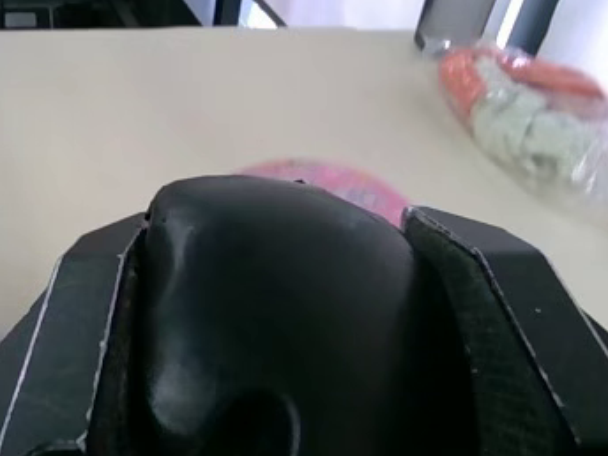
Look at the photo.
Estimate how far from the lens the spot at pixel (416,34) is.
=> Estimated at 37.3 inches.
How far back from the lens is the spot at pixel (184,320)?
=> 2.8 inches or so.
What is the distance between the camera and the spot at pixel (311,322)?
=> I'd say 2.8 inches.
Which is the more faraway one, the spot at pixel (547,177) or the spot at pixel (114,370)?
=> My answer is the spot at pixel (547,177).
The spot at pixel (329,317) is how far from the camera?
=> I'd estimate 2.9 inches.
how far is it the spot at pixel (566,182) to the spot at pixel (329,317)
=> Looks like 25.8 inches.
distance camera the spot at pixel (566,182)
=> The spot at pixel (566,182) sits about 26.8 inches away.
